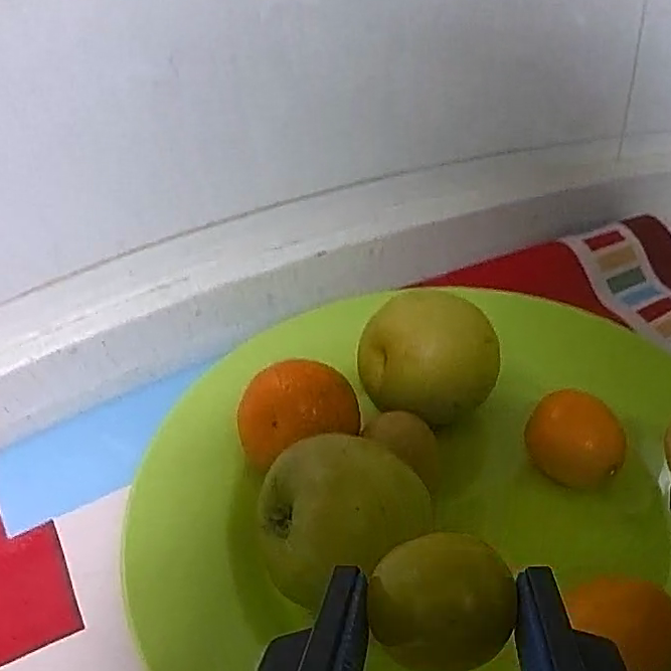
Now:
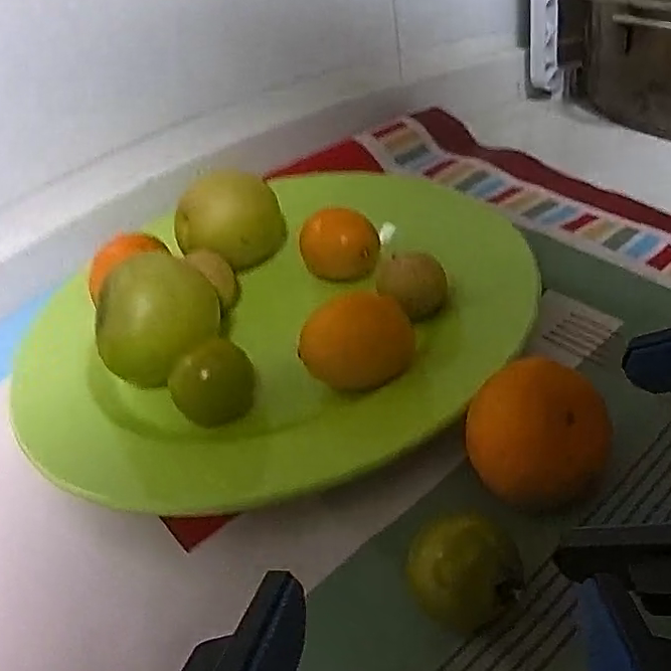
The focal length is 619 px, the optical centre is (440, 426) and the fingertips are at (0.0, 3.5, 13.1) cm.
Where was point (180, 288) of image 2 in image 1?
[391, 495]
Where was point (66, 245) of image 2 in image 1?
[197, 319]
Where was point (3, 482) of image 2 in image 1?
[102, 669]
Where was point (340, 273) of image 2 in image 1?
[574, 481]
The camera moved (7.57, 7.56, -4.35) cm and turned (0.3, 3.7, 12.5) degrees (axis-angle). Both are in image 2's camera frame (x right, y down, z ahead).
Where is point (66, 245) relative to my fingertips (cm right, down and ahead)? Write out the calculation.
Same point in image 1: (197, 319)
Lens distortion: too large to triangulate
Depth by eye ~ 26.9 cm
Right of the camera ~ -19.4 cm
Down from the camera ~ -9.4 cm
Offset = (right, down, depth) - fingertips = (-19.4, -9.4, 26.9) - (0.0, 3.5, 13.1) = (-19.4, -12.9, 13.8) cm
Between the fingers? no
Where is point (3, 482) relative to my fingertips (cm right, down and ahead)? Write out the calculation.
Same point in image 1: (102, 669)
Lens distortion: too large to triangulate
Depth by eye ~ 19.6 cm
Right of the camera ~ -17.0 cm
Down from the camera ~ 2.2 cm
Offset = (right, down, depth) - fingertips = (-17.0, 2.2, 19.6) - (0.0, 3.5, 13.1) = (-17.0, -1.3, 6.5) cm
Between the fingers? no
